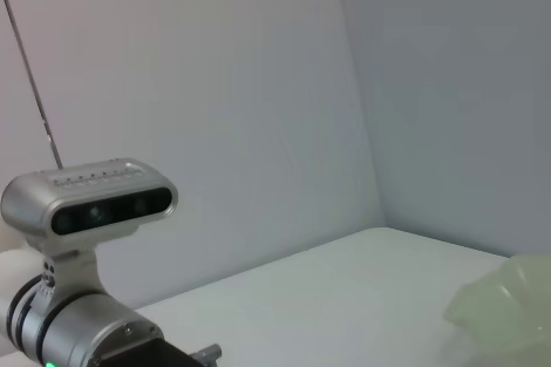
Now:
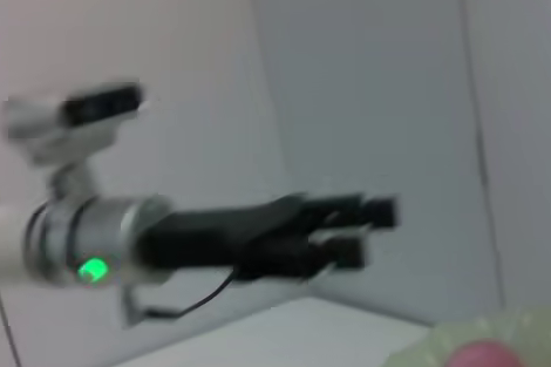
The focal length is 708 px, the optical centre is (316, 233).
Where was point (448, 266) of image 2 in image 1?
[523, 195]
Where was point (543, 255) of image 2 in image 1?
out of view
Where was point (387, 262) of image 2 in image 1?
[455, 192]
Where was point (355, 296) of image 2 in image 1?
[420, 228]
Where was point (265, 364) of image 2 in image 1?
[329, 296]
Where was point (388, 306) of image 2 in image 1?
[456, 239]
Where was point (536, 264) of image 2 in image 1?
out of view
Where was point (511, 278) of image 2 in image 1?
out of view
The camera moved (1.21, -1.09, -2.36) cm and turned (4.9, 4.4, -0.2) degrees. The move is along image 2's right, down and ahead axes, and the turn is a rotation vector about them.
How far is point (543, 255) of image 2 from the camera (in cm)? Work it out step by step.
Match in image 1: out of view, so can't triangulate
Depth by eye: about 61.5 cm
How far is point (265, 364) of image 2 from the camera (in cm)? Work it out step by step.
Match in image 1: (329, 296)
Lens distortion: small
Corrected for the turn = (329, 296) rotated by (-4.9, -4.4, 0.2) degrees = (274, 358)
Disparity in x = 274 - 265 = 9 px, too small to triangulate
Depth by eye: about 77.9 cm
